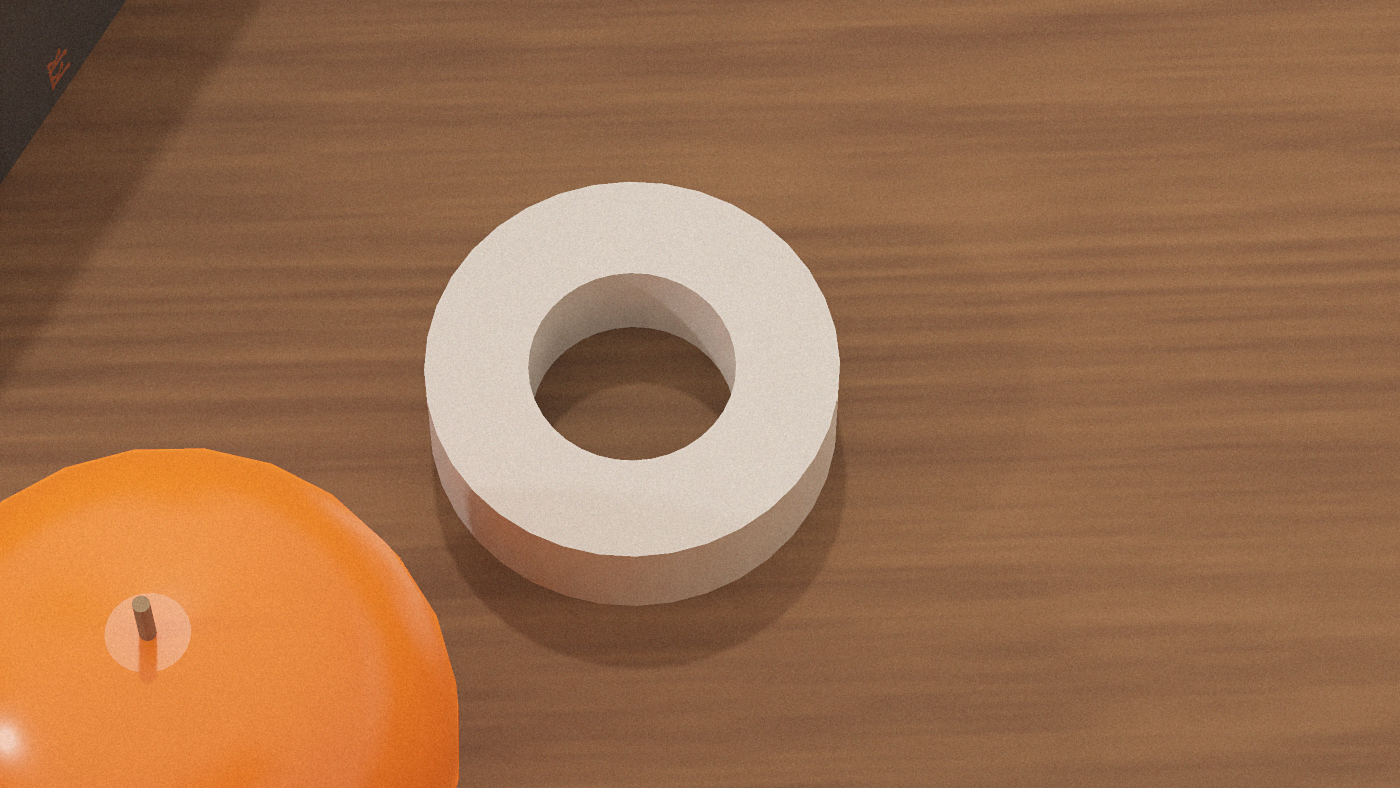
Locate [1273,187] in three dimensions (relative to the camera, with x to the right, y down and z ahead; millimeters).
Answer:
(92, -33, 860)

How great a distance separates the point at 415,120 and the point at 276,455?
0.06m

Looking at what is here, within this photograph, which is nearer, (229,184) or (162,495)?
(162,495)

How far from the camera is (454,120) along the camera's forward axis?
34.04 inches

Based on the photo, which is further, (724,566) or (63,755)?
(724,566)

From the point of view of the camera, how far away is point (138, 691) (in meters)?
0.74

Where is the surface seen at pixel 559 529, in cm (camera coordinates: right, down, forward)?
(-2.1, 2.1, 81.3)

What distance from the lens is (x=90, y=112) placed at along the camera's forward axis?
86.5 cm

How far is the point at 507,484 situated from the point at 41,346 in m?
0.08

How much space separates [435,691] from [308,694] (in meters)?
0.03

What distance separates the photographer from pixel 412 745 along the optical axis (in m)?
0.76

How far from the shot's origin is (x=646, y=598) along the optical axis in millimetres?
826

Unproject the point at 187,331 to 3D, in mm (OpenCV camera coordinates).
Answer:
(-81, -10, 848)

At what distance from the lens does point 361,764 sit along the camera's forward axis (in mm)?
749

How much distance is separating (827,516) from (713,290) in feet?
0.13

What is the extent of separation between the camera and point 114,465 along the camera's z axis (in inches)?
30.22

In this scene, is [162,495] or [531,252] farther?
[531,252]

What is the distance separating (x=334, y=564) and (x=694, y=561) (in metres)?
0.08

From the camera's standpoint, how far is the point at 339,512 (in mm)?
771

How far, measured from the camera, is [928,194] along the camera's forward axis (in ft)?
2.82

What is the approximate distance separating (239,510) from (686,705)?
0.10m
